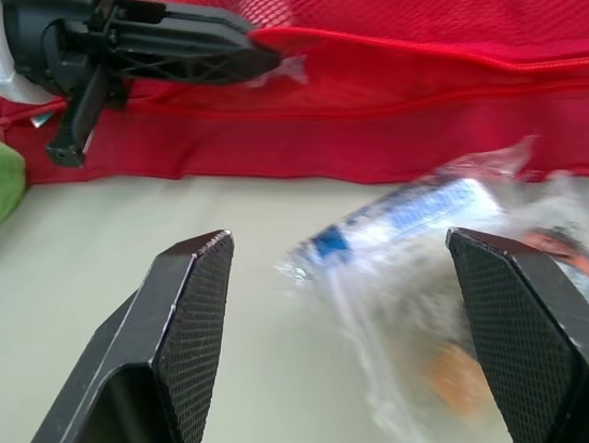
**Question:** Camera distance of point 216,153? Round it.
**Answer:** About 22 cm

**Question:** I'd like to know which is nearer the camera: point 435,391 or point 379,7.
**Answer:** Point 435,391

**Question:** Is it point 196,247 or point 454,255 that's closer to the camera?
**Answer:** Point 196,247

